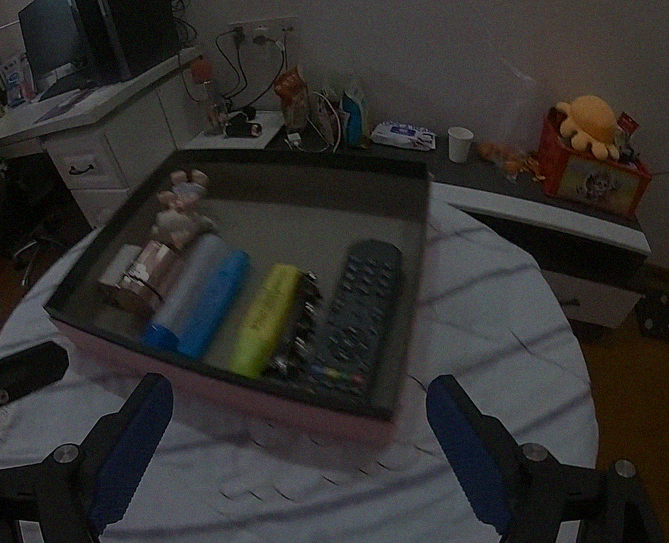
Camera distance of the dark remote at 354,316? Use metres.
0.257

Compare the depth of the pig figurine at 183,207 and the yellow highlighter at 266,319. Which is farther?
pig figurine

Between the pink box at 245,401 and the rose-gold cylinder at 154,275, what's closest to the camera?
pink box

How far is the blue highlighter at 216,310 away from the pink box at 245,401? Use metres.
0.087

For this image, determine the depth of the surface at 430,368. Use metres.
0.244

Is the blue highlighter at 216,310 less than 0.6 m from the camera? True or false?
True.

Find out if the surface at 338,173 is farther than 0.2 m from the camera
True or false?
True.

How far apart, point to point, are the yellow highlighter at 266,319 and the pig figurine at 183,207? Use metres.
0.148

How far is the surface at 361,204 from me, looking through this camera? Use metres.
0.355

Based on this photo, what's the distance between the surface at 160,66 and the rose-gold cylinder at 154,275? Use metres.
0.960

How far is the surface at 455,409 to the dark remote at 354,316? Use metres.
0.164

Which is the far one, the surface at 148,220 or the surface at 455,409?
surface at 148,220

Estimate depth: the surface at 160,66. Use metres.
0.886

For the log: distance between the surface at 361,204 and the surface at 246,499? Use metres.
0.277

